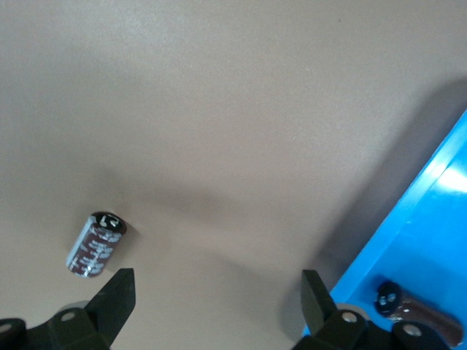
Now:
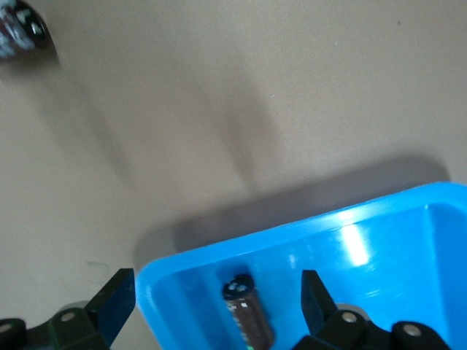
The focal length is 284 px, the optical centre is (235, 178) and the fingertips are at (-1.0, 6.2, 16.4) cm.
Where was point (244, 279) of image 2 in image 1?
[387, 287]
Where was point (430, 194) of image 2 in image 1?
out of view
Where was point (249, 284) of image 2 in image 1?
[395, 288]
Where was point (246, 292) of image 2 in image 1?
[399, 298]
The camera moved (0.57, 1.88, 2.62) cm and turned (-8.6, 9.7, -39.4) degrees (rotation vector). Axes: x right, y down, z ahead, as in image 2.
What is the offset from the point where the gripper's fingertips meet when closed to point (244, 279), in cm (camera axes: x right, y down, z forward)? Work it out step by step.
Same point in image 1: (387, 287)
Lens distortion: small
With the camera's turn undone = (387, 287) rotated by (8.6, -9.7, 39.4) degrees = (249, 287)
Disparity in y = 287 - 279 = 8 px, too small to triangulate
Depth by eye ≈ 23.9 cm
Right of the camera = (x - centre x) · depth / focal length = (244 - 235) · 23.9 / 284 = 0.8 cm
Down from the camera = (y - centre y) · depth / focal length = (279 - 178) · 23.9 / 284 = 8.5 cm
Offset = (right, down, depth) - fingertips = (0.8, 8.5, 23.9) - (-1.0, 6.2, 16.4) = (1.8, 2.3, 7.5) cm
Between the fingers? no
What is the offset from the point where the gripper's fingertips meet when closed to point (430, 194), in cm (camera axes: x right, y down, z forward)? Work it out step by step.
Same point in image 1: out of view, so can't triangulate
Depth by eye ≈ 18.2 cm
Right of the camera ≈ 12.7 cm
Down from the camera ≈ 1.1 cm
Offset = (right, down, depth) - fingertips = (12.7, 1.1, 18.2) - (-1.0, 6.2, 16.4) = (13.7, -5.1, 1.8) cm
Between the fingers? no
